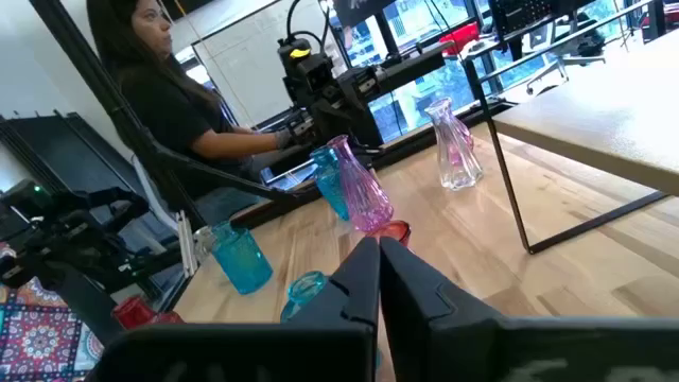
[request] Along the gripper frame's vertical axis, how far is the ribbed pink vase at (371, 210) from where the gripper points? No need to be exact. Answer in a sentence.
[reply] It's 16 cm down.
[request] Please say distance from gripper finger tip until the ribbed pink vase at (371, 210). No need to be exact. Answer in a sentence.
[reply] It measures 43 cm.
